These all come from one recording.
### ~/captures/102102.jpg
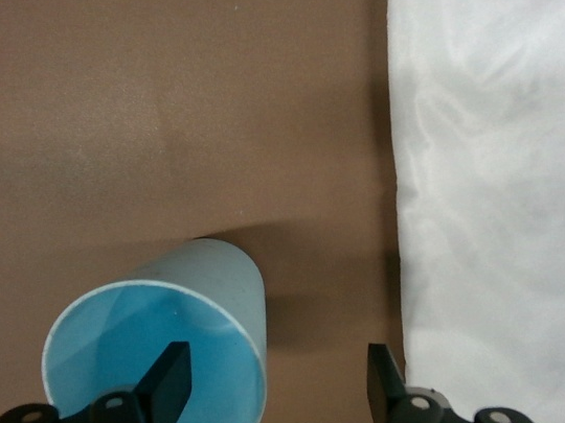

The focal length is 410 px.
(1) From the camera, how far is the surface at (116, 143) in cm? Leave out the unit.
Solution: 20.5
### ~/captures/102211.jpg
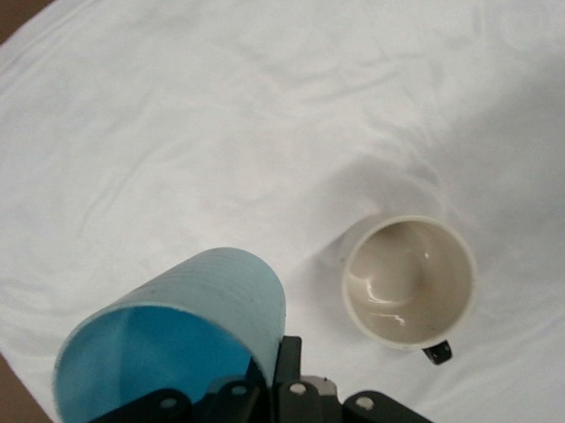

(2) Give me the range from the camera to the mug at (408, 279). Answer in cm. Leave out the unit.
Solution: 35.2
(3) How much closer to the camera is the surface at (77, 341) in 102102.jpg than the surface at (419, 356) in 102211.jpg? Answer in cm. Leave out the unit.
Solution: 21.3
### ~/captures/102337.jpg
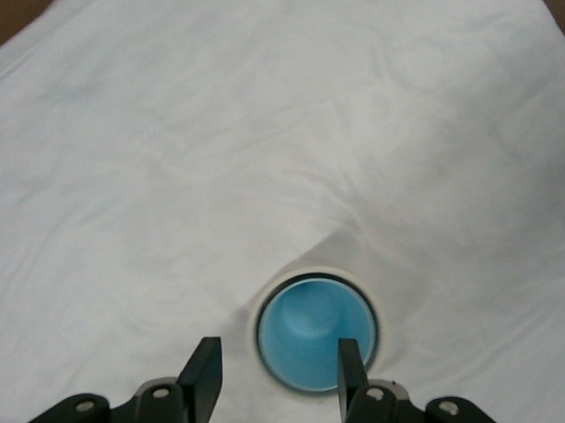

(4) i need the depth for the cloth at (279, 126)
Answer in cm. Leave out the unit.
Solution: 34.4
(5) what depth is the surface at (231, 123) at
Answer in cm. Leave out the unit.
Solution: 34.5
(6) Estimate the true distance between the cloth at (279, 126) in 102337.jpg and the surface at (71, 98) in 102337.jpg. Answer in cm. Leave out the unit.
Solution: 17.4
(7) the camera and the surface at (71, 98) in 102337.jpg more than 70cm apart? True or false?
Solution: false
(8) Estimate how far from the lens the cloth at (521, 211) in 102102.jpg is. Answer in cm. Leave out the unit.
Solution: 19.0
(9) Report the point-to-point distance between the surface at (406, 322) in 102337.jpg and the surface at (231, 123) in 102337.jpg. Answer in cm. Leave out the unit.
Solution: 22.7
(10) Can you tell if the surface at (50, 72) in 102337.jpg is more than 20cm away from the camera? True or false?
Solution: true
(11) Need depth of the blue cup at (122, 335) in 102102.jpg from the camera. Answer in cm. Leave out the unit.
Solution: 18.2
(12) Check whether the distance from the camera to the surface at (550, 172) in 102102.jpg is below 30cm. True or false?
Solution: true
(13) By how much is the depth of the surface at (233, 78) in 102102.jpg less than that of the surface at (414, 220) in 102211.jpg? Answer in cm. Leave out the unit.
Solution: 14.0
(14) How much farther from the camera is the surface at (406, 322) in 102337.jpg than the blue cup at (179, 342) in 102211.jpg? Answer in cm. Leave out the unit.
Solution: 14.6
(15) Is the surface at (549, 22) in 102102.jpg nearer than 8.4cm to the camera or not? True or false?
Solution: false
